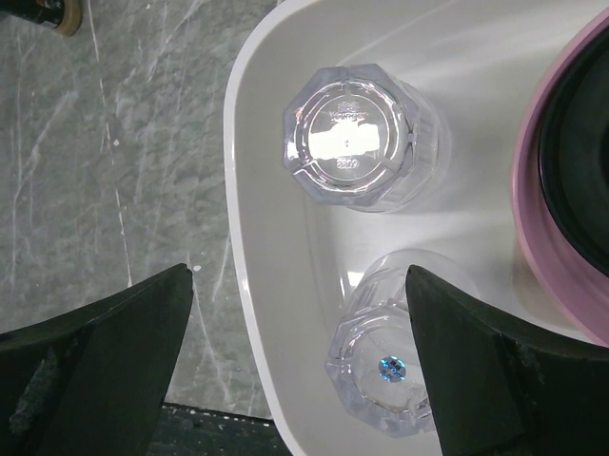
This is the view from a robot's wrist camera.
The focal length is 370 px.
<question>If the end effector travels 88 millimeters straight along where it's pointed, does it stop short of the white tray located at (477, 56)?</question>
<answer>Yes.</answer>
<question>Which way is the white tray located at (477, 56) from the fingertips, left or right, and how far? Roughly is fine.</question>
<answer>Right: 10 centimeters.</answer>
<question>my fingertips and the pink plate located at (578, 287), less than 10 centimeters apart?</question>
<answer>No.</answer>
